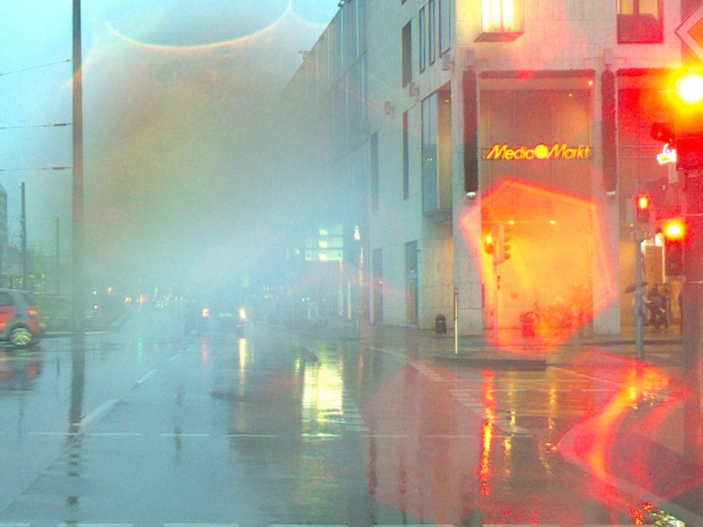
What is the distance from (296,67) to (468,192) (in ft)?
45.8

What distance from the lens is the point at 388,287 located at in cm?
5713

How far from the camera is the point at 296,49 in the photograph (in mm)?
56300

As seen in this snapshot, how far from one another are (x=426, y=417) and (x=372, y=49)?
19.6 meters

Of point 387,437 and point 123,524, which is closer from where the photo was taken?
point 123,524

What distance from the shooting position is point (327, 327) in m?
57.0

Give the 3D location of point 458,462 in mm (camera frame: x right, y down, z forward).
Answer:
(3884, 6987, 45648)

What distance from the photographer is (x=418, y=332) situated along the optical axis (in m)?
57.0

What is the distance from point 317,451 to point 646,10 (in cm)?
4667

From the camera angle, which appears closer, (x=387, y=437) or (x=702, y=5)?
(x=702, y=5)

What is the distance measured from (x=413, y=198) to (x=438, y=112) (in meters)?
5.09

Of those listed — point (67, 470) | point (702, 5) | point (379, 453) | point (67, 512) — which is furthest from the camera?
point (379, 453)

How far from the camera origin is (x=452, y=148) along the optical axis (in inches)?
1830

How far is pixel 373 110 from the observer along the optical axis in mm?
61694

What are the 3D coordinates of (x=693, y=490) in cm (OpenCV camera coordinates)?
(270, 172, 1003)

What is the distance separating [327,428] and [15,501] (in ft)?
160

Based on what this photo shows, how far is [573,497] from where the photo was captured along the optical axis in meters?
9.54

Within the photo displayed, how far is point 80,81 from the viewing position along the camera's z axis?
45122mm

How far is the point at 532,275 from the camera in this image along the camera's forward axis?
172 ft

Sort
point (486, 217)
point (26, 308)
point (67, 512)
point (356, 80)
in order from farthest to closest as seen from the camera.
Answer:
1. point (356, 80)
2. point (486, 217)
3. point (26, 308)
4. point (67, 512)

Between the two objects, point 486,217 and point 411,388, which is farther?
point 411,388

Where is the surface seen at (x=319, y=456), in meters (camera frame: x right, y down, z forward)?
(-1.49, 8.46, 56.51)

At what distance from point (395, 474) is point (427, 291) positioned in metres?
9.38
